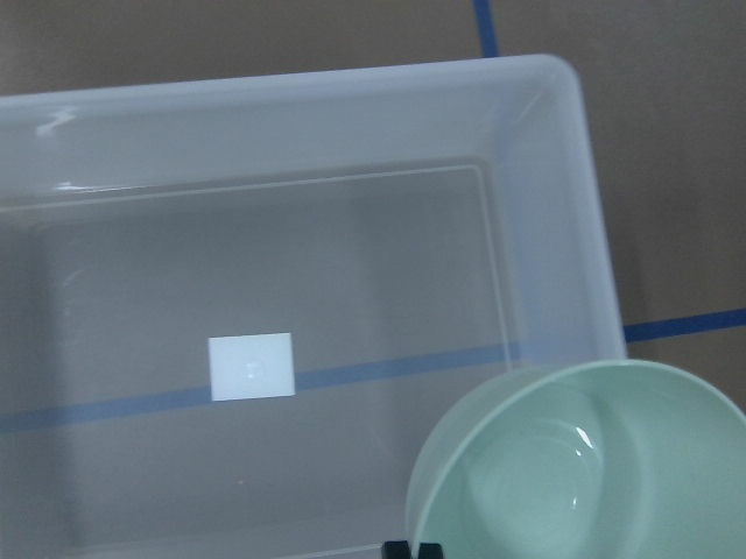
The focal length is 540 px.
the small white label span across:
0.04m
the small white label distance from lens:
0.29m
the bowl depth:
0.22m
